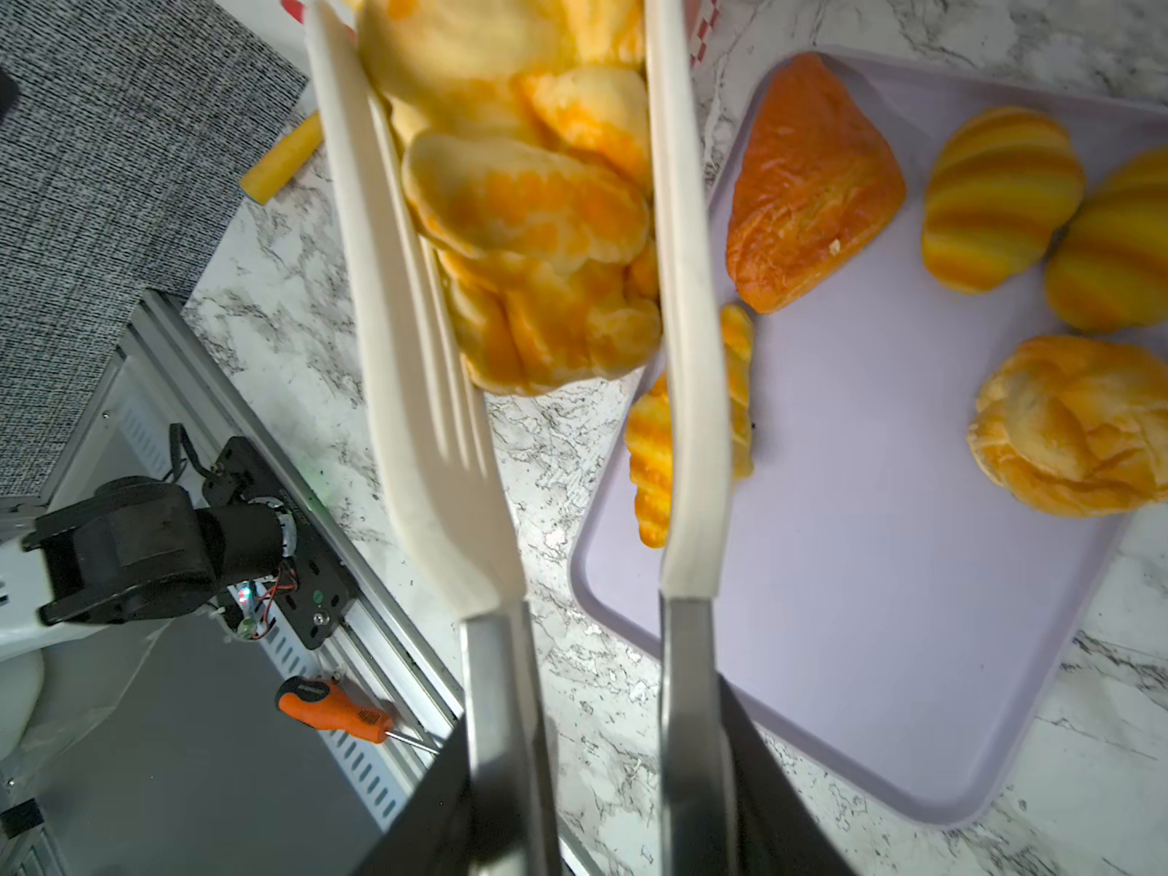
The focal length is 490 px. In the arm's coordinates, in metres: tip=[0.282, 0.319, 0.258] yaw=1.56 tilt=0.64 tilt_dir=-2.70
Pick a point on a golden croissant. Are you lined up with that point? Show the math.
Golden croissant: pixel (1085, 436)
Going straight down, the gripper lands at: (604, 700)
Error right in the image ≈ 0.175 m
Error up in the image ≈ 0.056 m
Image right, in the arm's axes = (cos(yaw), sin(yaw)) = (cos(1.56), sin(1.56)) = (0.011, 1.000)
Image up, in the arm's axes = (-sin(yaw), cos(yaw)) = (-1.000, 0.011)
Move = error right × image right + error up × image up = 0.175 × (0.011, 1.000) + 0.056 × (-1.000, 0.011) = (-0.054, 0.176) m
New position = tip + move = (0.282, 0.319) + (-0.054, 0.176) = (0.228, 0.495) m
Distance to move = √((-0.054)² + 0.176²) = 0.184 m
Lined up (within 0.02 m)? 0.184 ≥ 0.02, so no
